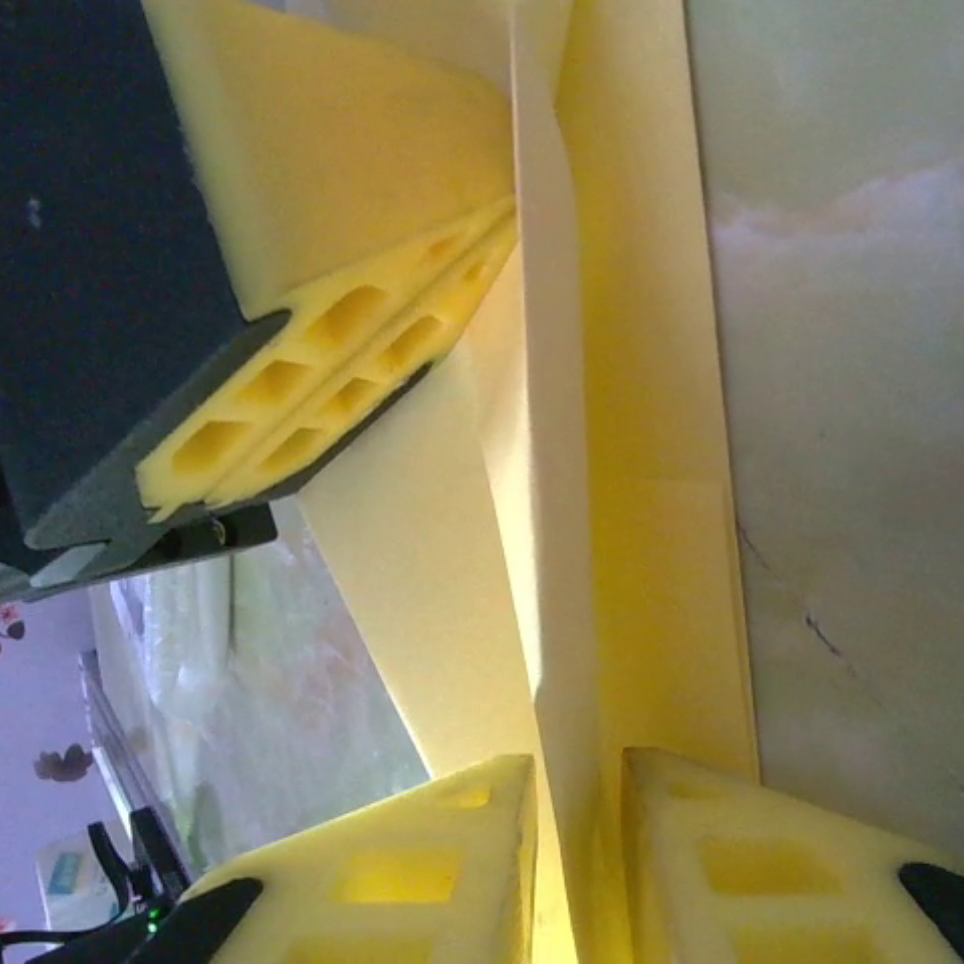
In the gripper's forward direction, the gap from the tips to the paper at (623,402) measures 0.020 m.
